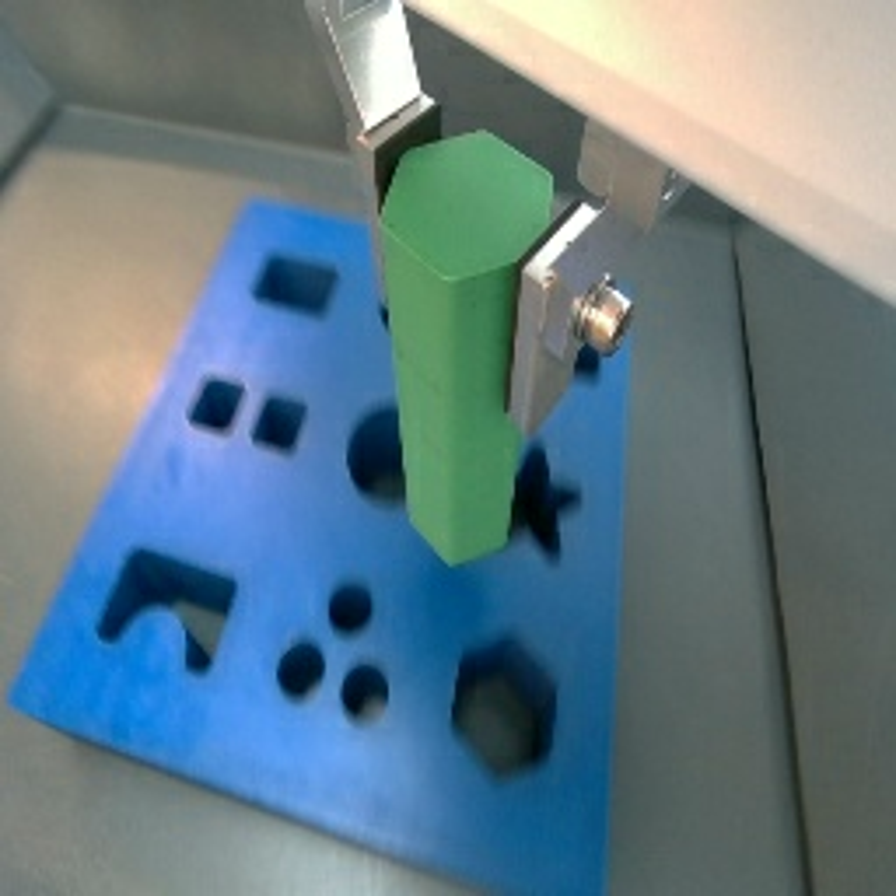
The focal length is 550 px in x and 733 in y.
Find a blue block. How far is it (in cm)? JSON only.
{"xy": [250, 607], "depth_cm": 22.3}
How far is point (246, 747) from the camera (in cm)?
20.1
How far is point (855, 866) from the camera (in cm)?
21.7
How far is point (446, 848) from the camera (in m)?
0.190
